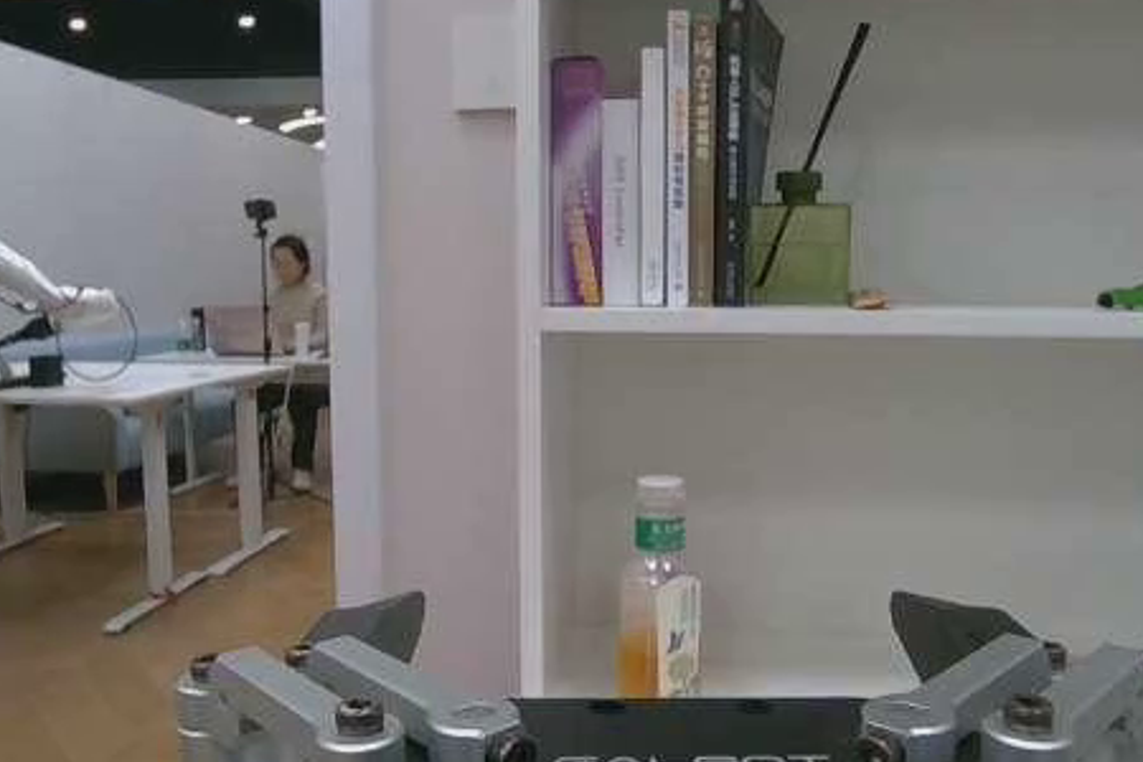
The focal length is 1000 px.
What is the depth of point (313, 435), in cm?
458.9
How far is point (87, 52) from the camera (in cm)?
551.3
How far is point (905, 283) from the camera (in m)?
0.987
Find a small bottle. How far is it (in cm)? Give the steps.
Position in the image: (659, 646)
Edge pixels: (622, 586), (698, 588)
Size in the image = sqrt((698 - 622)**2 + (588 - 586)**2) = 76 px
Actual size ~ 6.2 cm
Depth = focal length * actual size / size in the image = 1000 * 6.2 / 76 = 81.6 cm
